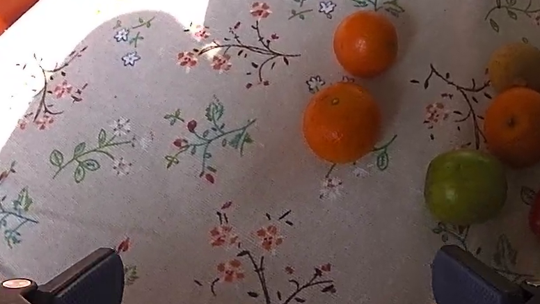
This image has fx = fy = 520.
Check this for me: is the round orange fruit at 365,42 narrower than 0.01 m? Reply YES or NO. NO
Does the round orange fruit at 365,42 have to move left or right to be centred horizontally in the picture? left
